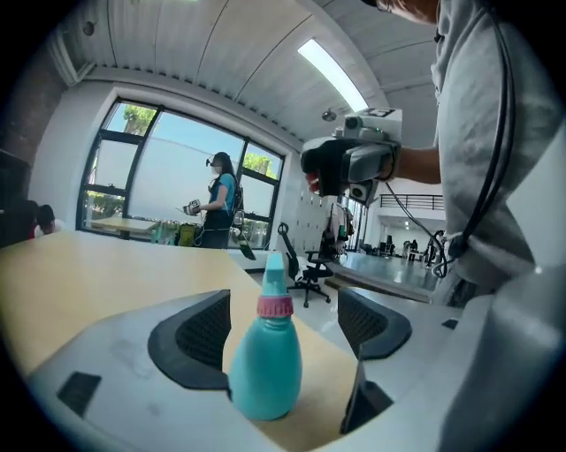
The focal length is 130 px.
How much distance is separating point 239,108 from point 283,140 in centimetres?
104.3

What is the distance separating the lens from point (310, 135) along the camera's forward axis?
239.4 cm

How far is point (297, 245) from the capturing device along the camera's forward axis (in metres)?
2.433

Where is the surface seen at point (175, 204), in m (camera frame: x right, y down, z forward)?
(-1.766, -0.330, 1.804)

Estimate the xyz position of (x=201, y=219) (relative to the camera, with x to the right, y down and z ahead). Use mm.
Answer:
(-1429, -90, 2077)

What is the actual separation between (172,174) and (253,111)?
1751mm

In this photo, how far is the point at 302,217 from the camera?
2.433m

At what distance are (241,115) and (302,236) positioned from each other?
7.939 ft

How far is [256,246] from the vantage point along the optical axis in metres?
2.776

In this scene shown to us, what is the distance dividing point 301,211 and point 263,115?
6.259ft

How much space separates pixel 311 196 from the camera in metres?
2.528

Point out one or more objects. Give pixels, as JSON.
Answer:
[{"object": "pink collar", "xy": [275, 306]}, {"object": "teal spray bottle", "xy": [263, 372]}]

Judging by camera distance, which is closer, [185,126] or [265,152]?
[185,126]

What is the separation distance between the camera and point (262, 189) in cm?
268.7

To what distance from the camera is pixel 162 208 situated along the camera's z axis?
167.8 cm

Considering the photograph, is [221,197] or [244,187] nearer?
[221,197]

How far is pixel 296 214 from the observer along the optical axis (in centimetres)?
233.0

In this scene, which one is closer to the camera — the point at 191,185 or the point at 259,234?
the point at 191,185
